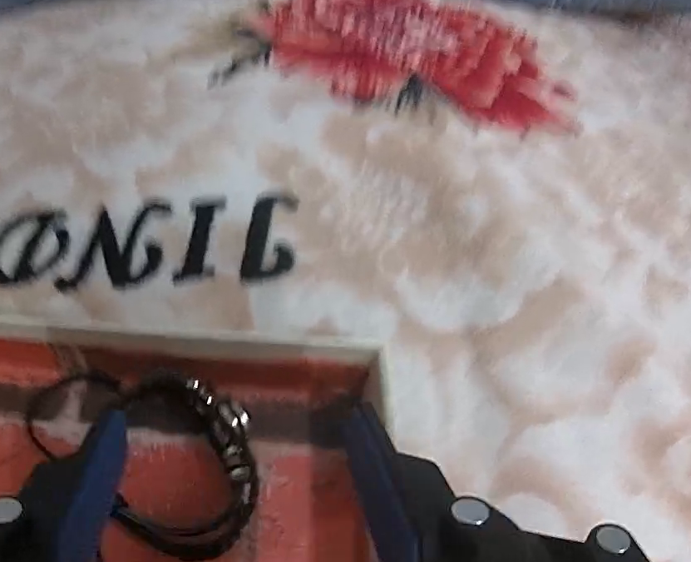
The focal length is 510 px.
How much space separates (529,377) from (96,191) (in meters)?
0.234

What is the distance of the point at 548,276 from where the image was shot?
0.243m

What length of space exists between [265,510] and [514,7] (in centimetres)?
56.2

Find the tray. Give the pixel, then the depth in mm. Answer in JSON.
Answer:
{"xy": [62, 336], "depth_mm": 172}

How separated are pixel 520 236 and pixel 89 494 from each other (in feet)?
0.765

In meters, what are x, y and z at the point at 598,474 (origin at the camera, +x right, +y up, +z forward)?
(0.110, -0.079, 0.186)

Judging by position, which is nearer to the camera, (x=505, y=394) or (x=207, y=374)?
(x=207, y=374)

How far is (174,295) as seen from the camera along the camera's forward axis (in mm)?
219

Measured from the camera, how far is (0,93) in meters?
0.307

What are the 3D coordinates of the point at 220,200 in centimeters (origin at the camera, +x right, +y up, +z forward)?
(-6.4, 4.2, 25.7)

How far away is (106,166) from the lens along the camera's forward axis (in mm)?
262

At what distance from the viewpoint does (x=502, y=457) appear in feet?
0.625

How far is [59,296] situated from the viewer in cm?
20.7

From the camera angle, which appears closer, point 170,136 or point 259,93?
point 170,136

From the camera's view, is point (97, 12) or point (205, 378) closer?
point (205, 378)

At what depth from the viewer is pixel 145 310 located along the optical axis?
0.697ft

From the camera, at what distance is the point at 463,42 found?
0.411 m

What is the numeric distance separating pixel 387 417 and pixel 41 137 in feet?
0.881
